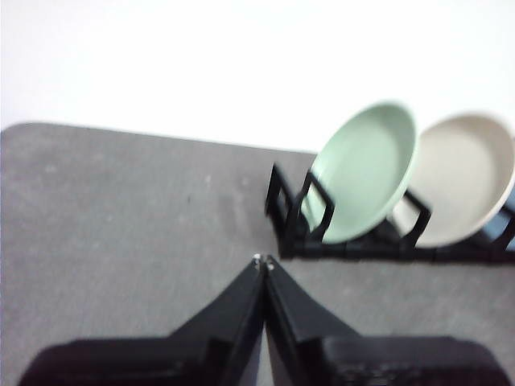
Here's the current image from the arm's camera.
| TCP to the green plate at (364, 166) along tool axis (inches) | 14.4 |
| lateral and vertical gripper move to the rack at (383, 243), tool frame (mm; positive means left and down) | (-159, 160) |
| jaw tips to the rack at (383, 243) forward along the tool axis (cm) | 31.7 |
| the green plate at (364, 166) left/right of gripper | right |
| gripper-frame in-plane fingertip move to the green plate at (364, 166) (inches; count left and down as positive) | (-5.4, 2.7) |
